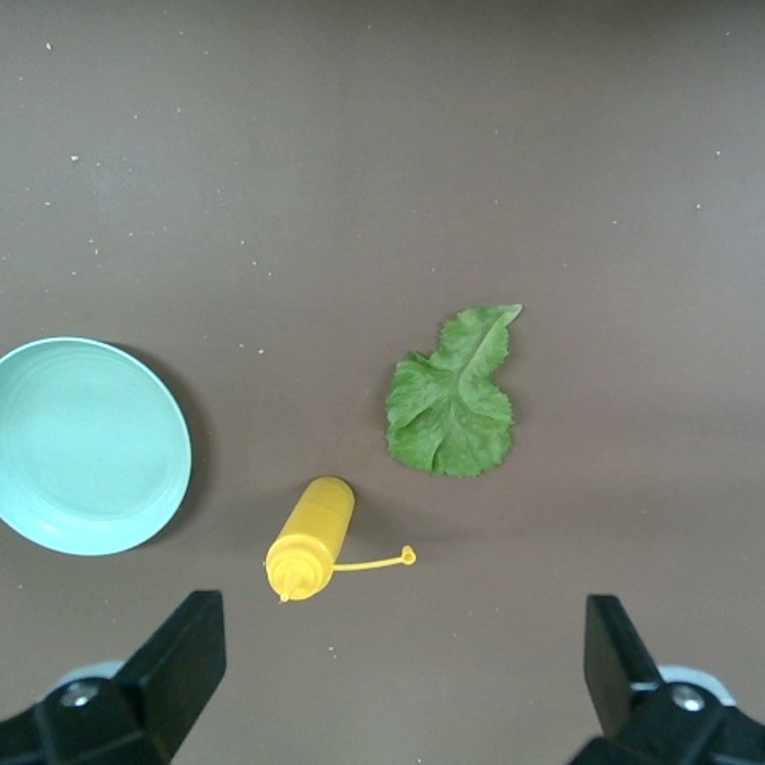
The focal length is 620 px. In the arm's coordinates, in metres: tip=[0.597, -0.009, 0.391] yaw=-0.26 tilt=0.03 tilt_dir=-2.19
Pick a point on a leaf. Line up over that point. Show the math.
Leaf: pixel (450, 415)
Where the gripper would land: (440, 390)
Error right in the picture ≈ 0.008 m
Error up in the picture ≈ -0.023 m
Picture right, in the arm's axes = (cos(yaw), sin(yaw)) = (cos(-0.26), sin(-0.26)) = (0.966, -0.257)
Picture up, in the arm's axes = (-sin(yaw), cos(yaw)) = (0.257, 0.966)
Move = error right * picture right + error up * picture up = 0.008 * (0.966, -0.257) + (-0.023) * (0.257, 0.966) = (0.002, -0.024) m
Goal = tip + move = (0.597, -0.009) + (0.002, -0.024) = (0.599, -0.033) m
Distance to move = sqrt(0.002^2 + (-0.024)^2) = 0.024 m
Lined up to begin with (within 0.02 m)? 0.024 >= 0.02, so no
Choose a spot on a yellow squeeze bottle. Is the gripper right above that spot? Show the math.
Yellow squeeze bottle: pixel (300, 558)
Where the gripper would land: (440, 390)
Error right in the picture ≈ -0.096 m
Error up in the picture ≈ -0.096 m
Picture right, in the arm's axes = (cos(yaw), sin(yaw)) = (cos(-0.26), sin(-0.26)) = (0.966, -0.257)
Picture up, in the arm's axes = (-sin(yaw), cos(yaw)) = (0.257, 0.966)
Move = error right * picture right + error up * picture up = -0.096 * (0.966, -0.257) + (-0.096) * (0.257, 0.966) = (-0.117, -0.068) m
Goal = tip + move = (0.597, -0.009) + (-0.117, -0.068) = (0.480, -0.077) m
Distance to move = sqrt((-0.117)^2 + (-0.068)^2) = 0.135 m
Lined up (within 0.02 m)? 0.135 >= 0.02, so no
